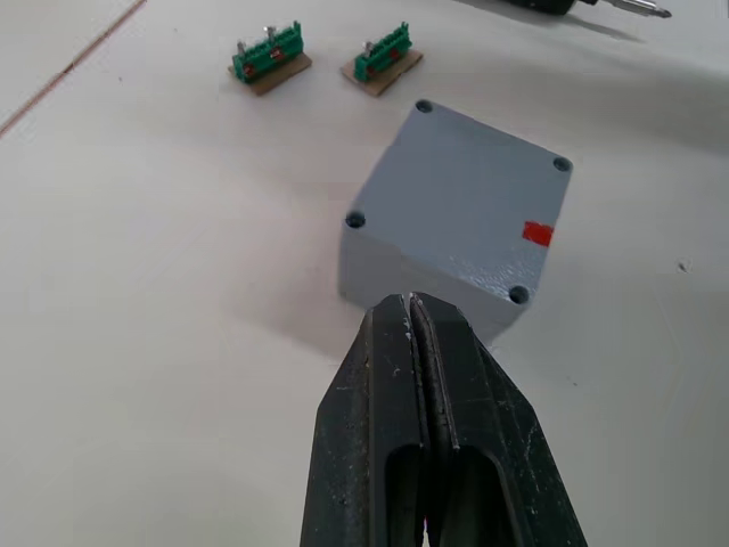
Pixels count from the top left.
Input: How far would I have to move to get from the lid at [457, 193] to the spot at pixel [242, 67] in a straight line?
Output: ~151 mm
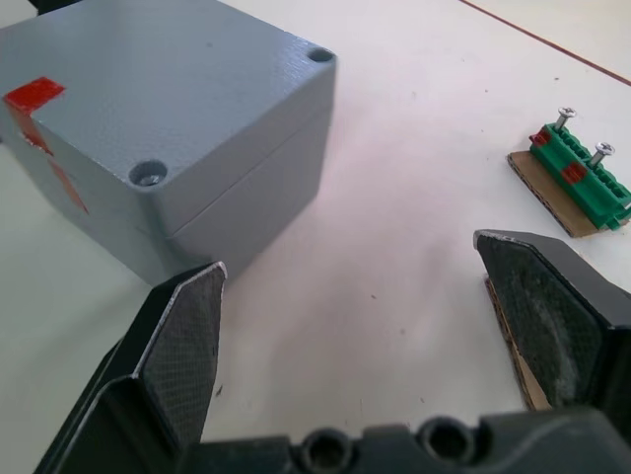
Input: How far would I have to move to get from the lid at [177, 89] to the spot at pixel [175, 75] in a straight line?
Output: ~6 mm
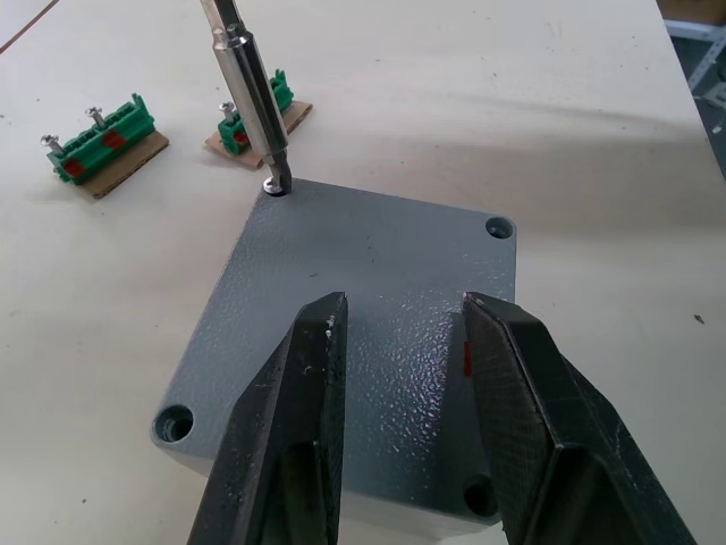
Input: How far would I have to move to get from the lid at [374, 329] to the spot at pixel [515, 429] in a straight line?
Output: ~40 mm
